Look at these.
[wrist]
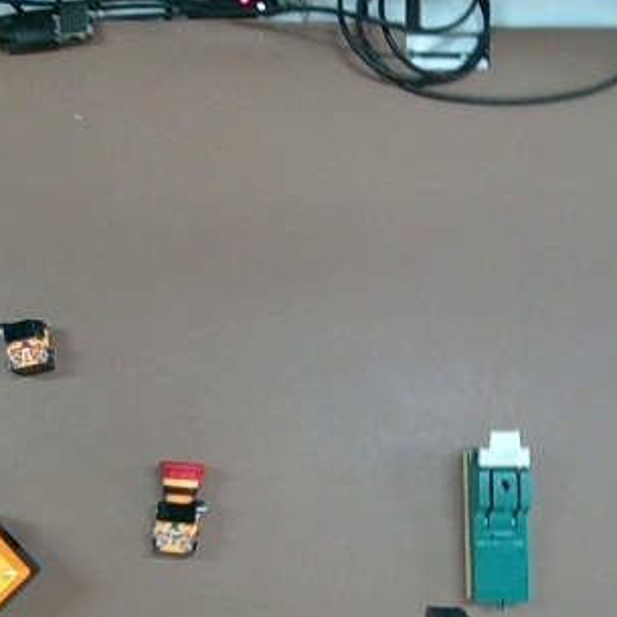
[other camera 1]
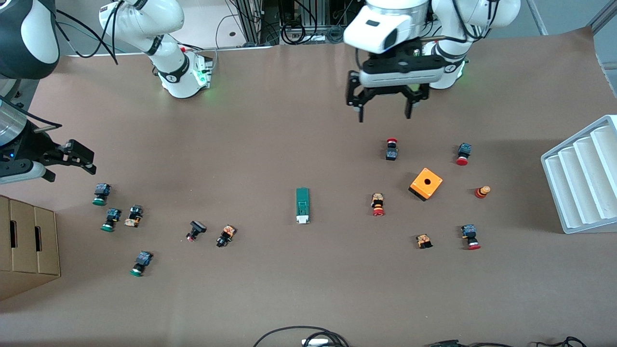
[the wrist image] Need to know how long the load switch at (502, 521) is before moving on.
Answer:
13.7 cm.
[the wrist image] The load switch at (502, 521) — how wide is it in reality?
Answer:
5.0 cm.
